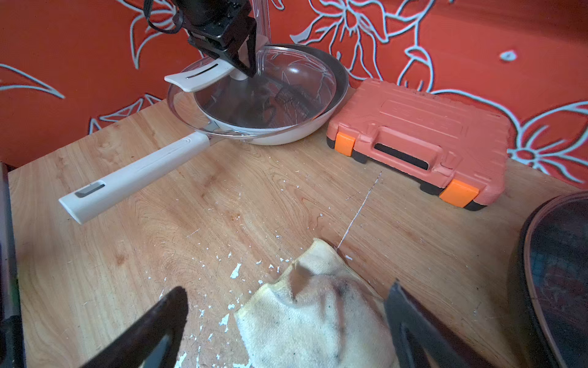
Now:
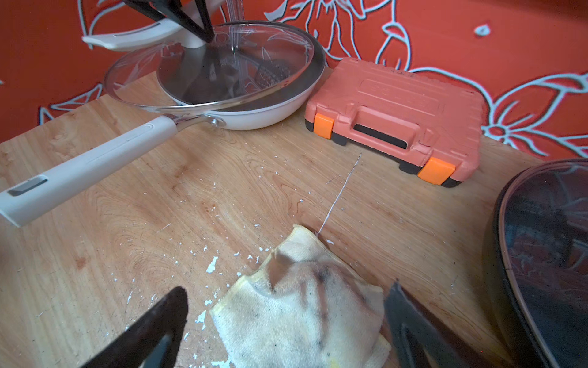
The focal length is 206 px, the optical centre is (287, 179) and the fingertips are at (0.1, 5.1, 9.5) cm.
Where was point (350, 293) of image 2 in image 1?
[368, 309]
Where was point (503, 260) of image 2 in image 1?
[528, 289]
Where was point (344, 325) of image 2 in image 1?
[362, 341]
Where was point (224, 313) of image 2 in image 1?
[247, 317]
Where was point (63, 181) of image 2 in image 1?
[117, 186]
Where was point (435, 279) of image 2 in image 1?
[456, 303]
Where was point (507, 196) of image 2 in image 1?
[534, 222]
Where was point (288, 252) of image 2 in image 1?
[308, 264]
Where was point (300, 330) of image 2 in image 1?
[318, 341]
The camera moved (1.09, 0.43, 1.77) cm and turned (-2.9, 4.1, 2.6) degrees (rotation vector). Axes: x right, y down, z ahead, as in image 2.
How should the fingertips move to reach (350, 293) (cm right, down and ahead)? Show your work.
Same point in image 1: (368, 309)
Lens distortion: small
Corrected for the turn = (368, 309) rotated by (2.9, -4.1, -2.6) degrees = (355, 289)
Parallax in x = 355 - 350 = 5 px, too small to triangulate
Depth: about 22.5 cm
Right of the camera: about 6.8 cm
Down from the camera: about 11.6 cm
From the fingertips = (right, down, depth) - fingertips = (6.8, 11.6, 22.5) - (0.1, 5.1, 9.5) = (6.7, 6.5, 13.0) cm
Between the fingers? no
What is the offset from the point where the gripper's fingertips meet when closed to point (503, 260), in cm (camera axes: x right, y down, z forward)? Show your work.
Same point in image 1: (528, 289)
Lens distortion: small
Corrected for the turn = (528, 289) rotated by (2.9, -4.1, -2.6) degrees = (495, 259)
Parallax in x = 495 - 503 = -8 px, too small to triangulate
Depth: about 18.2 cm
Right of the camera: about 19.2 cm
Down from the camera: about 6.7 cm
From the fingertips = (right, down, depth) - fingertips = (19.2, 6.7, 18.2) - (0.1, 5.1, 9.5) = (19.1, 1.6, 8.7) cm
Between the fingers? no
